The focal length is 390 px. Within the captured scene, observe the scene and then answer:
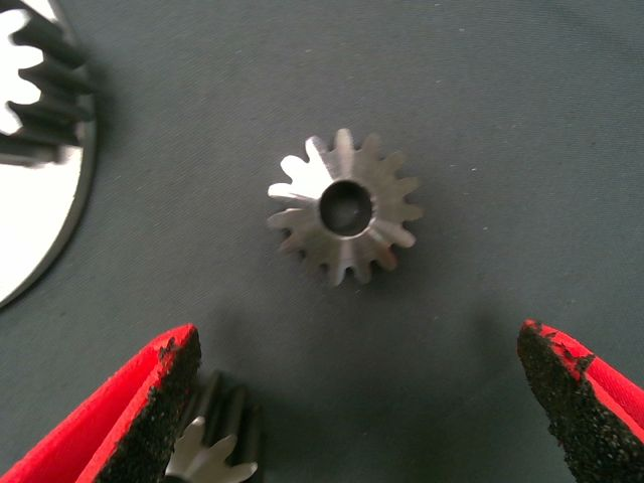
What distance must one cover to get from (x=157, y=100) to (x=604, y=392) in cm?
13.5

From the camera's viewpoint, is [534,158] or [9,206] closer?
[9,206]

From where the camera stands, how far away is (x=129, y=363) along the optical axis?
0.256 ft

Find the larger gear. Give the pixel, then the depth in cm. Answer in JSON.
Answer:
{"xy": [206, 453], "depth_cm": 9.9}

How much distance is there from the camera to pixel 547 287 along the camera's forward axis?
0.454ft

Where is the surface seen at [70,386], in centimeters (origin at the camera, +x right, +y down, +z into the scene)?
(-8.5, 5.0, 12.6)

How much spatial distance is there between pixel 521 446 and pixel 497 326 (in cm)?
4.9

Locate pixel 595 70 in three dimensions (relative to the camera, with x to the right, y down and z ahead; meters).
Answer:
(0.091, -0.056, 0.130)

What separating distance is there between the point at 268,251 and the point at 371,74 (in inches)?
2.60

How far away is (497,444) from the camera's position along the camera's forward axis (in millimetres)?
144

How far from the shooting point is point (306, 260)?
10.4 centimetres

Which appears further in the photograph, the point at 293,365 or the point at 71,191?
the point at 293,365

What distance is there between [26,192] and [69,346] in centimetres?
5.1

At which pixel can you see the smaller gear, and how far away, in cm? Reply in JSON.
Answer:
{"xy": [344, 206], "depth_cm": 11.8}

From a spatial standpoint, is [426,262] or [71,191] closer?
[71,191]

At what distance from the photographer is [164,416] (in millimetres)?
78

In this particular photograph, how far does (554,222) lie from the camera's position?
0.445ft

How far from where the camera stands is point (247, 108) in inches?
4.78

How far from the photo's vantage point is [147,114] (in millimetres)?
119
